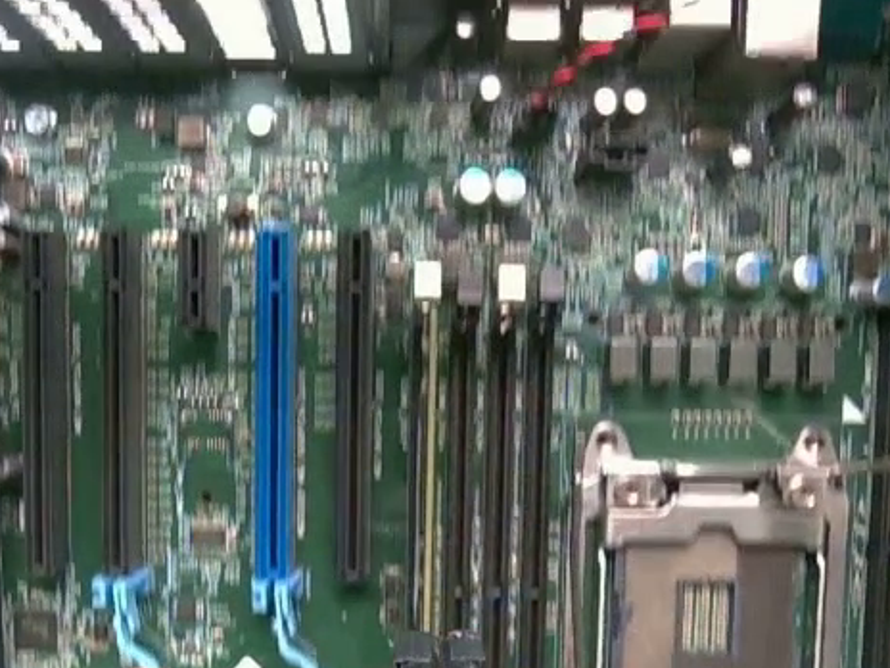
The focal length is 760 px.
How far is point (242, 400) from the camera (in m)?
0.201
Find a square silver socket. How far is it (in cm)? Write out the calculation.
Location: (704, 594)
Edges: (584, 594), (843, 599)
Apparent size = sqrt((843 - 584)**2 + (599 - 594)**2) = 259 px
Physical size ~ 7.0 cm
Distance = focal length * physical size / apparent size = 760 * 7.0 / 259 = 20.5 cm
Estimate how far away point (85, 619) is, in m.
0.204
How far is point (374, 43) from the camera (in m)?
0.181
